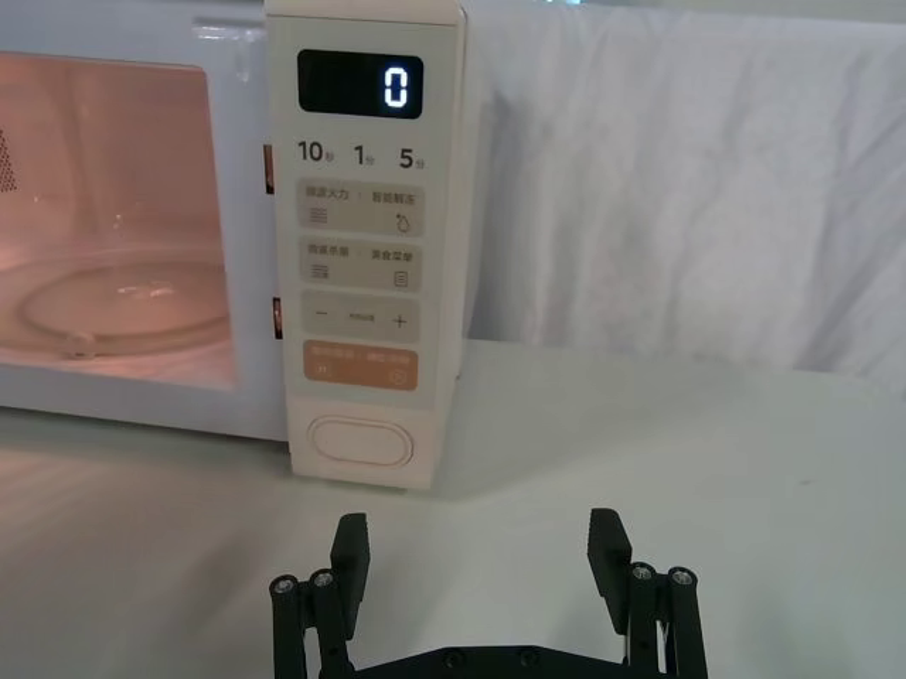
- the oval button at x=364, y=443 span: 0.058 m
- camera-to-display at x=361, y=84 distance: 0.228 m
